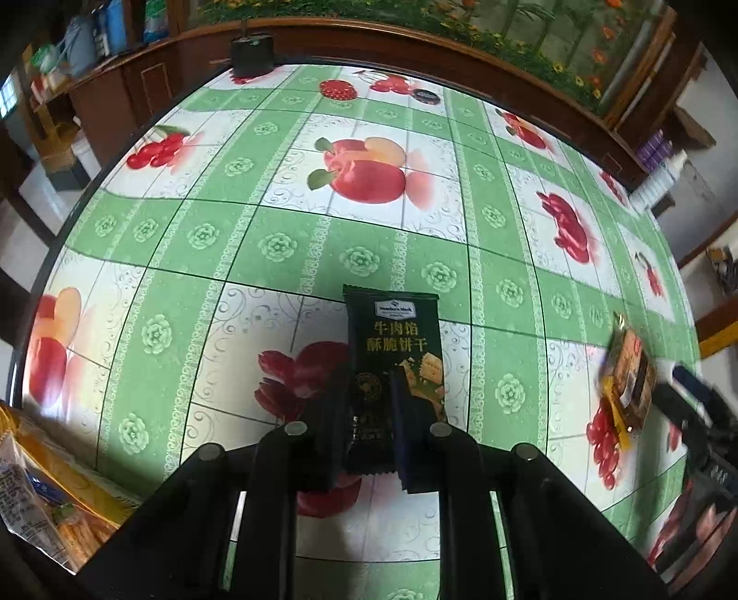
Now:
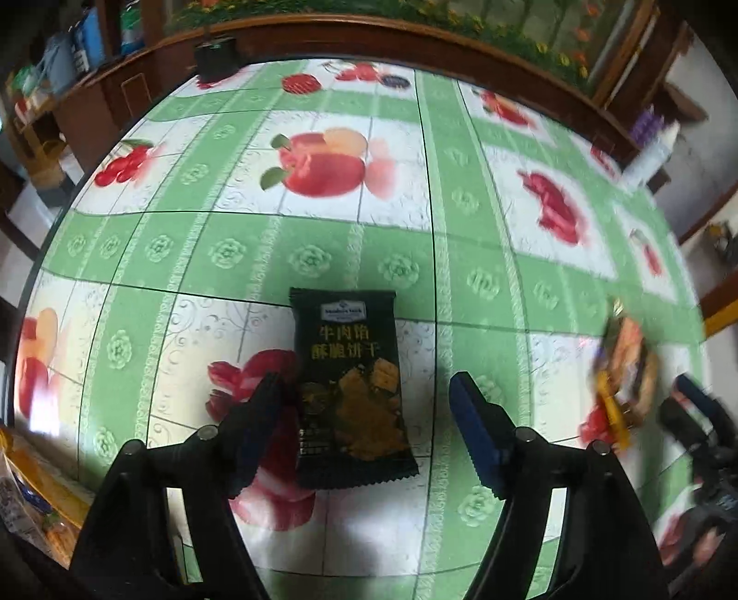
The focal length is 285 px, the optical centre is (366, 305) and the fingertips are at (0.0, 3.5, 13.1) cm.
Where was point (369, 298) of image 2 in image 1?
[417, 299]
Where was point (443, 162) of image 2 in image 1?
[473, 178]
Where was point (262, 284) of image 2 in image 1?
[315, 279]
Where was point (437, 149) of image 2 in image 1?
[468, 165]
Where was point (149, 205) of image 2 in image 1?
[190, 192]
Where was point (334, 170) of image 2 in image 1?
[377, 178]
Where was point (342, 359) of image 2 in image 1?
[394, 353]
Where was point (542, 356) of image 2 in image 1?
[557, 360]
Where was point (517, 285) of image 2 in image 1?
[538, 297]
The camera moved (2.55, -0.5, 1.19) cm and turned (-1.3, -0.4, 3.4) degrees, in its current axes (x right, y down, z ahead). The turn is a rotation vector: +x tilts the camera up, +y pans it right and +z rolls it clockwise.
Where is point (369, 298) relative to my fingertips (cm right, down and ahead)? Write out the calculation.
Match in image 1: (417, 299)
Lens distortion: small
Without the rotation = (417, 299) rotated by (1.3, 0.4, -3.4) degrees = (418, 289)
Disparity in x = 418 - 369 = 49 px
Pixels from centre = 418 - 366 = 52 px
Depth = (focal length * move right - pixels from centre * move ahead) / disparity = (285 * 2.55 - 52 * 1.19) / 49 = (726.75 - 61.88) / 49 = 664.87 / 49 = 13.6 cm
Right of the camera = (x - centre x) * depth / focal length = (369 - 366) * 13.6 / 285 = 0.1 cm
Down from the camera = (y - centre y) * depth / focal length = (298 - 305) * 13.6 / 285 = -0.3 cm
From the fingertips = (right, down, depth) - fingertips = (0.1, -0.3, 13.6) - (0.0, 3.5, 13.1) = (0.1, -3.8, 0.5) cm
Between the fingers? no
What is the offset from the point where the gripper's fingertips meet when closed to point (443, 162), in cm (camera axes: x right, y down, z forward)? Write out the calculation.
Match in image 1: (473, 178)
Lens distortion: too large to triangulate
Estimated depth ~ 19.8 cm
Right of the camera ~ 6.1 cm
Down from the camera ~ -11.2 cm
From the fingertips = (right, down, depth) - fingertips = (6.1, -11.2, 19.8) - (0.0, 3.5, 13.1) = (6.1, -14.7, 6.7) cm
Between the fingers? no
